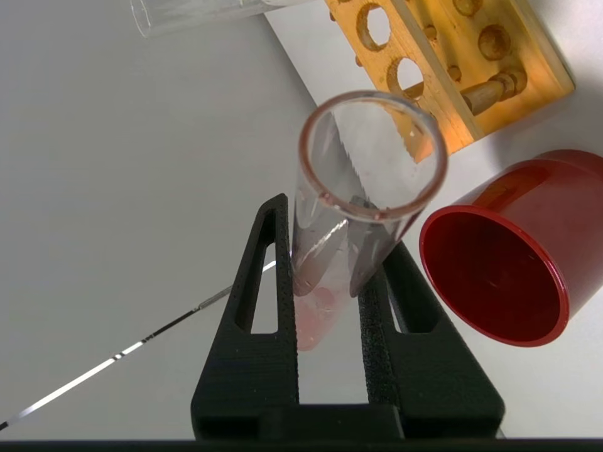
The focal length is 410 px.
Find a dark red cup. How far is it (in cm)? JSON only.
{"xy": [562, 243], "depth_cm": 17.8}
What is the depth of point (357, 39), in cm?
20.5
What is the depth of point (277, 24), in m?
0.403
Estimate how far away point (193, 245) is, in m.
0.357
